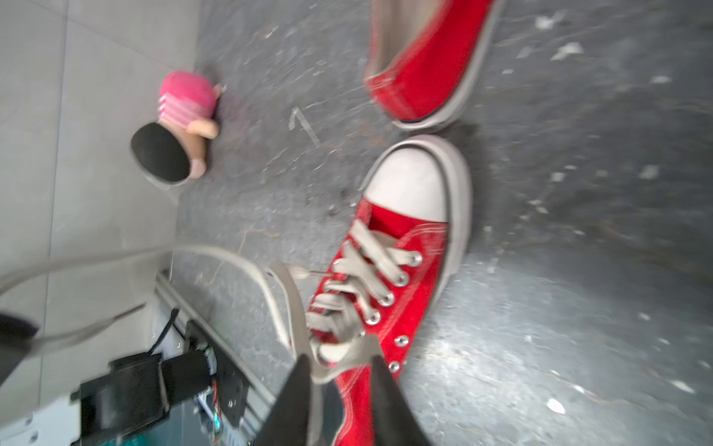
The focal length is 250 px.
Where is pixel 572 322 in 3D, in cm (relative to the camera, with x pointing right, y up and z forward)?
(13.9, -5.6, 15.1)

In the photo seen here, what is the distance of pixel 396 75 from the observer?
0.507 ft

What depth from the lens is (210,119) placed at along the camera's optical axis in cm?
44.7

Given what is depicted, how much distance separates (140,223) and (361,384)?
608 millimetres

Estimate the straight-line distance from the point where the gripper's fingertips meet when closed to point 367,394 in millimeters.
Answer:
93

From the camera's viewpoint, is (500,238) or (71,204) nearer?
(500,238)

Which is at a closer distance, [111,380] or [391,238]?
[391,238]

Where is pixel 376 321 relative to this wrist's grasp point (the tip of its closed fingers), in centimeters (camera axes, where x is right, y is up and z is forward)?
(2.2, -1.2, 7.7)

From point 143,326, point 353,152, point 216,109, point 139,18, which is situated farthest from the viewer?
point 143,326

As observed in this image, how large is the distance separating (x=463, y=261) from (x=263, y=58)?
1.195 feet

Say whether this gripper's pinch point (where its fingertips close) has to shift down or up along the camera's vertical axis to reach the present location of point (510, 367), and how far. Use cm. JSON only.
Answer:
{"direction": "down", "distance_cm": 4.0}

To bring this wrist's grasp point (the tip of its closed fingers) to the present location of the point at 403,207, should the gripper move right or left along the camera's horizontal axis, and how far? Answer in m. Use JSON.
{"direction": "right", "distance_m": 0.041}

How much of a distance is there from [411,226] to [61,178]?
627mm

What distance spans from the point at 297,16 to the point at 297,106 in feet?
0.362

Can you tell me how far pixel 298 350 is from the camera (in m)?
0.107

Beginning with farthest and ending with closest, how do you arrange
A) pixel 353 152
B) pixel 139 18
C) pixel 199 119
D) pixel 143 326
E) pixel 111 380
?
pixel 143 326, pixel 139 18, pixel 199 119, pixel 111 380, pixel 353 152

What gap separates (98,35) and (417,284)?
66.2 centimetres

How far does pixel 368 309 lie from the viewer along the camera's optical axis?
0.565ft

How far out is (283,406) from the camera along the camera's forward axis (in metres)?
0.068

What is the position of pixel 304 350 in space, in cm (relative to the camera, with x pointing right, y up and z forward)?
(-1.7, -5.1, 10.7)

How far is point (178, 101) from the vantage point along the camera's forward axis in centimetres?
39.5

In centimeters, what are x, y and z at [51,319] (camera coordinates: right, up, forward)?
(-57.1, -17.6, 48.8)

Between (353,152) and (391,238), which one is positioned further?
(353,152)

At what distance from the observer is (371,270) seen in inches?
6.87

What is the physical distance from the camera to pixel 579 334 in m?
0.150

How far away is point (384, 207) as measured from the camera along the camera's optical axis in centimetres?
18.1

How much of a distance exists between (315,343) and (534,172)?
0.596 ft
